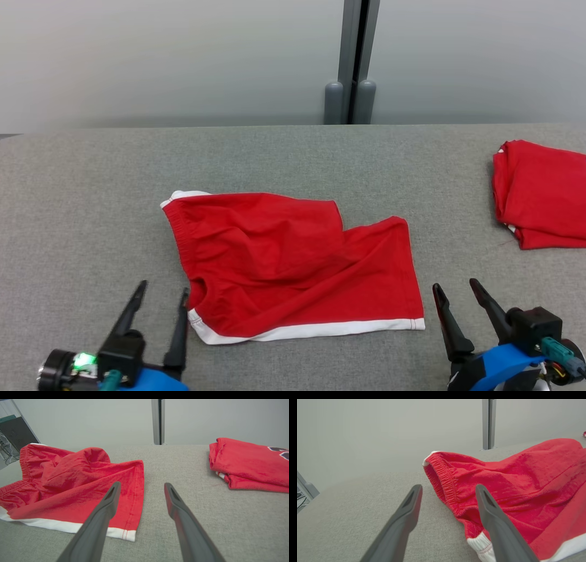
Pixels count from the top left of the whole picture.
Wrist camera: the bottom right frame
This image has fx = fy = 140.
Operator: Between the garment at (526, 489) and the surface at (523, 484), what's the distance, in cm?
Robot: Roughly 0.8 centimetres.
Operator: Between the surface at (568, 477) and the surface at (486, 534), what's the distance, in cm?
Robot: Roughly 14.8 centimetres.
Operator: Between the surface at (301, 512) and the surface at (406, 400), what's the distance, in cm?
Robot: Roughly 52.2 centimetres.
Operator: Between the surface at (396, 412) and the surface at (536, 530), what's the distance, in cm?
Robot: Roughly 66.2 centimetres.
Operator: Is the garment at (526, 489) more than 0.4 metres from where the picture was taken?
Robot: no
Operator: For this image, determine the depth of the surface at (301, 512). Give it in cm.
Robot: Roughly 35.4 centimetres.
